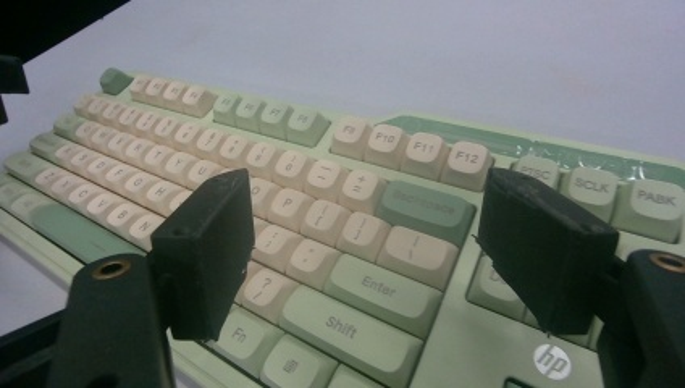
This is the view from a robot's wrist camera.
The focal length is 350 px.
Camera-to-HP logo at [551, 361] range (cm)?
About 10.7 centimeters.
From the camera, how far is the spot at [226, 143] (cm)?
About 18.8 centimeters.
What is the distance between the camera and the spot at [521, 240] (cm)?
About 7.6 centimeters.
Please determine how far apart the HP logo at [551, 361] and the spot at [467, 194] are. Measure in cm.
About 6.5 centimeters.
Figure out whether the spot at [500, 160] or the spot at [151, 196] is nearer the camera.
The spot at [500, 160].
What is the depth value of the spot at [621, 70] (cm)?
About 21.7 centimeters.
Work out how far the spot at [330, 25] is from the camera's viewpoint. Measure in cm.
About 32.8 centimeters.
